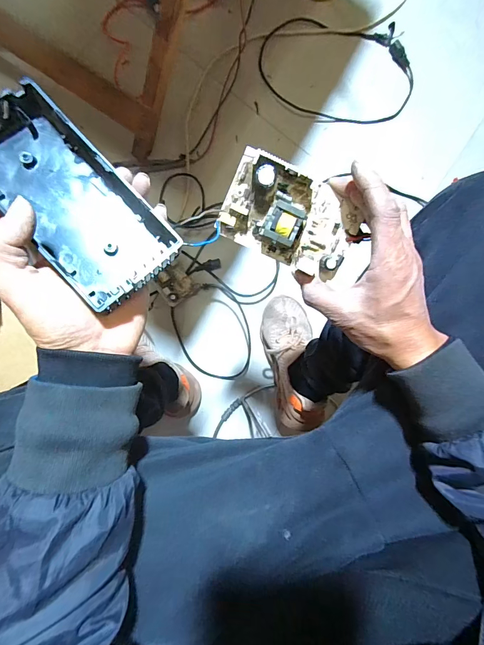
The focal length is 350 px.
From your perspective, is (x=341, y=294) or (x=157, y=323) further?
(x=157, y=323)

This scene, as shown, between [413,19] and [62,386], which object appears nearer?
[62,386]

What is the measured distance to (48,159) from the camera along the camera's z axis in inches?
11.11

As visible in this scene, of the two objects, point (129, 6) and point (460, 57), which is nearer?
point (129, 6)

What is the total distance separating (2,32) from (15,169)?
22.94 inches

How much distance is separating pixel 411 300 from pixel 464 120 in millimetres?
807

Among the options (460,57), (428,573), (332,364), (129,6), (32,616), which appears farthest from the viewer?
(460,57)

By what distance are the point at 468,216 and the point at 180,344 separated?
0.58 metres

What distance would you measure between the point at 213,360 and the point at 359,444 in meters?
0.47

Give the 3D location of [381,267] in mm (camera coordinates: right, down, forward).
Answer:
(111, -44, 278)

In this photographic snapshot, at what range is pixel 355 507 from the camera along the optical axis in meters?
0.33

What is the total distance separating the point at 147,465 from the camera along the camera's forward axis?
32.6cm

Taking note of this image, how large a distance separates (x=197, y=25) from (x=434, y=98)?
1.816ft

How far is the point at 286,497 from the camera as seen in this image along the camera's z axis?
0.34m

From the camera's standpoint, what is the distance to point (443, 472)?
0.981 ft

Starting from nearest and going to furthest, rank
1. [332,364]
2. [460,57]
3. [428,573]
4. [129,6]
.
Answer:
[428,573], [332,364], [129,6], [460,57]

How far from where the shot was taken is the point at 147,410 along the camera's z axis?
1.770 feet

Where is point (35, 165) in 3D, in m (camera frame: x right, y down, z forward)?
(-0.165, -0.125, 0.280)

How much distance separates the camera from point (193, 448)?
0.35 m

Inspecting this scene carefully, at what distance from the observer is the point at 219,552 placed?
1.062ft

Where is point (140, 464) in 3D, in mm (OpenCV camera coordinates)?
(-94, 132, 324)

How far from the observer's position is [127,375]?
28.3 centimetres

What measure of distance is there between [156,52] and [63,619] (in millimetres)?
701
